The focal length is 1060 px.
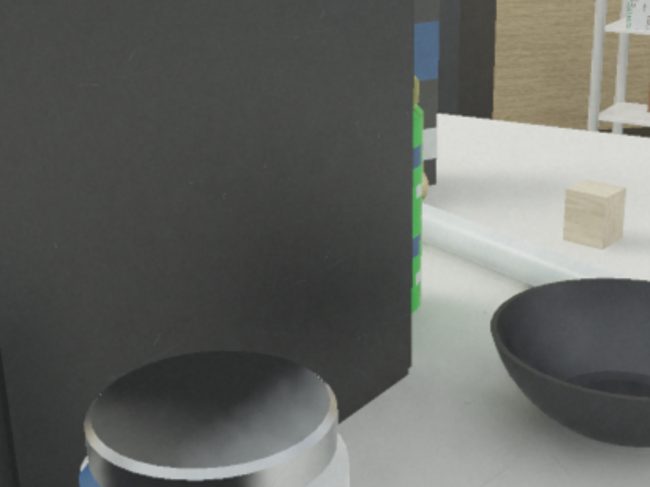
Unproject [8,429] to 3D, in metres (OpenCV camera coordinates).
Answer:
(-0.103, 0.061, 0.348)

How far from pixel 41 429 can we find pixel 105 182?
0.085m

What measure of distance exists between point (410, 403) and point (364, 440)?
0.041 meters

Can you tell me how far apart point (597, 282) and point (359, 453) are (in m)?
0.164

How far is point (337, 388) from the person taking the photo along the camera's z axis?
1.645 ft

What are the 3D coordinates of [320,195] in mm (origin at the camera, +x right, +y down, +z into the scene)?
(-2, -21, 459)

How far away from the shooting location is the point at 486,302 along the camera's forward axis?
2.095ft

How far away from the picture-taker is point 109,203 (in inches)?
14.25

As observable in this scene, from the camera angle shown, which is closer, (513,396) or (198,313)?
(198,313)

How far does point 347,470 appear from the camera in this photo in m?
0.315

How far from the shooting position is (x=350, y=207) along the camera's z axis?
480 millimetres

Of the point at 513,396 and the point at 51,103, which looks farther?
the point at 513,396

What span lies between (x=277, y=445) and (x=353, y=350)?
0.709 ft

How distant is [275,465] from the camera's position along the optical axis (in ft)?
0.938

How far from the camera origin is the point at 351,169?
0.475m

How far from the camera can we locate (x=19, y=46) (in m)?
0.320

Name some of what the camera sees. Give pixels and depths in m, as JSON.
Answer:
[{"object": "block", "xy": [593, 214], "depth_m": 0.712}, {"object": "bowl", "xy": [634, 358], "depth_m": 0.544}]
